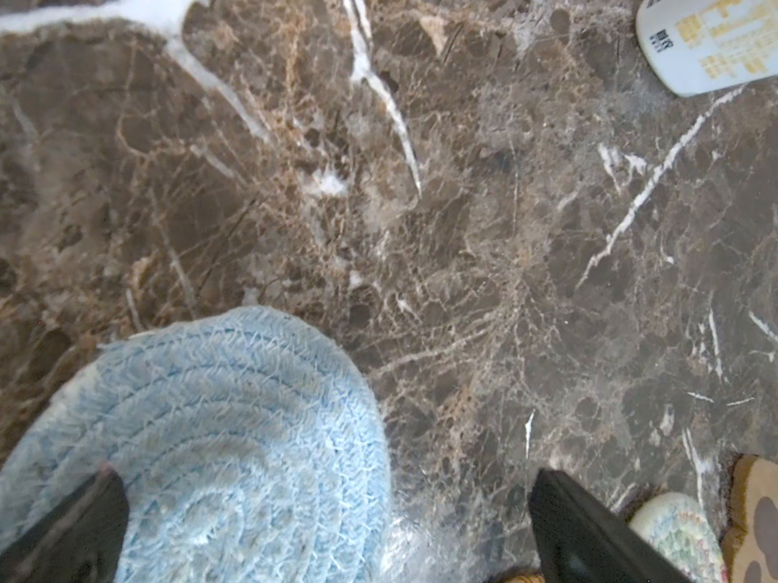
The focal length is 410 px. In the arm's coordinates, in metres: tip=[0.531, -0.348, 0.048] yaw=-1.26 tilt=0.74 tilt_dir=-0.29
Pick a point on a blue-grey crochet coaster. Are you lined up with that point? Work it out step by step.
Blue-grey crochet coaster: pixel (226, 409)
Where the gripper would land if lowered vertically: (290, 461)
Offset right in the picture ≈ -0.018 m
Offset up in the picture ≈ 0.015 m
Picture right, in the arm's axes = (cos(yaw), sin(yaw)) = (cos(-1.26), sin(-1.26)) = (0.306, -0.952)
Picture up, in the arm's axes = (-sin(yaw), cos(yaw)) = (0.952, 0.306)
Move = offset right × picture right + offset up × picture up = -0.018 × (0.306, -0.952) + 0.015 × (0.952, 0.306) = (0.009, 0.022) m
Target = tip + move = (0.531, -0.348) + (0.009, 0.022) = (0.540, -0.326) m
Distance to move = √(0.009² + 0.022²) = 0.024 m
Lined up (within 0.02 m)? 0.024 ≥ 0.02, so no
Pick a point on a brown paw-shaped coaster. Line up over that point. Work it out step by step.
Brown paw-shaped coaster: pixel (770, 560)
Where the gripper would land if lowered vertically: (290, 461)
Offset right in the picture ≈ 0.315 m
Offset up in the picture ≈ -0.101 m
Picture right, in the arm's axes = (cos(yaw), sin(yaw)) = (cos(-1.26), sin(-1.26)) = (0.306, -0.952)
Picture up, in the arm's axes = (-sin(yaw), cos(yaw)) = (0.952, 0.306)
Move = offset right × picture right + offset up × picture up = 0.315 × (0.306, -0.952) + (-0.101) × (0.952, 0.306) = (0.000, -0.331) m
Target = tip + move = (0.531, -0.348) + (0.000, -0.331) = (0.531, -0.679) m
Distance to move = √(0.000² + (-0.331)²) = 0.331 m
Lined up before moving (within 0.02 m)? 0.331 ≥ 0.02, so no
